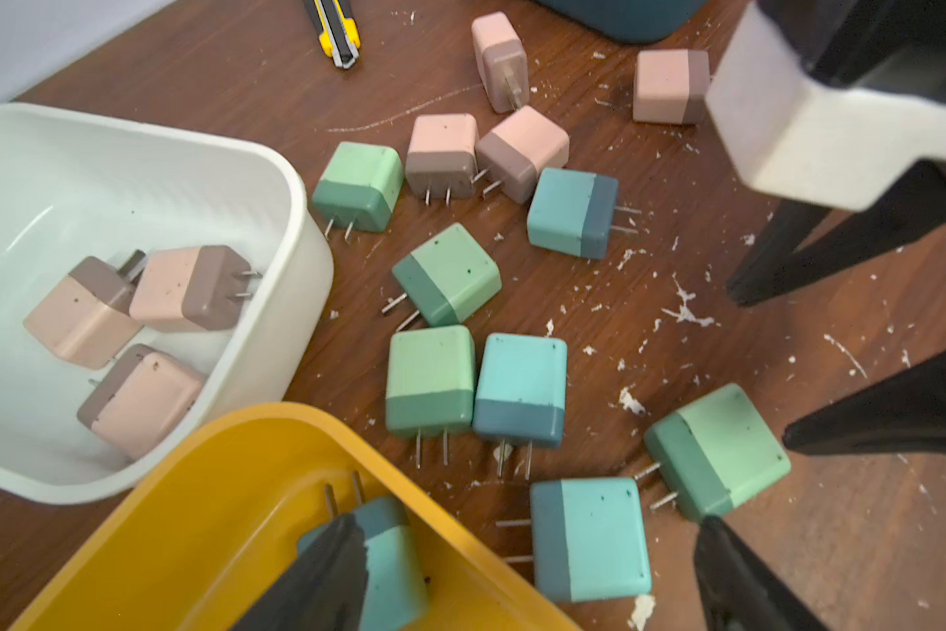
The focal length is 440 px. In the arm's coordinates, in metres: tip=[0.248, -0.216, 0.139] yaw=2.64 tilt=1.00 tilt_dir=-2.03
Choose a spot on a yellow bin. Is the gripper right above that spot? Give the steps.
Yellow bin: pixel (199, 533)
Where the gripper would land: (537, 534)
Offset right in the picture ≈ -0.141 m
Offset up in the picture ≈ 0.000 m
Picture right, in the arm's axes = (cos(yaw), sin(yaw)) = (cos(2.64), sin(2.64)) = (-0.877, 0.481)
Picture up, in the arm's axes = (-sin(yaw), cos(yaw)) = (-0.481, -0.877)
Move = offset right × picture right + offset up × picture up = -0.141 × (-0.877, 0.481) + 0.000 × (-0.481, -0.877) = (0.124, -0.068) m
Target = tip + move = (0.248, -0.216) + (0.124, -0.068) = (0.372, -0.284) m
Length of the move = √(0.124² + (-0.068)²) = 0.141 m
Lined up (within 0.02 m)? 0.141 ≥ 0.02, so no
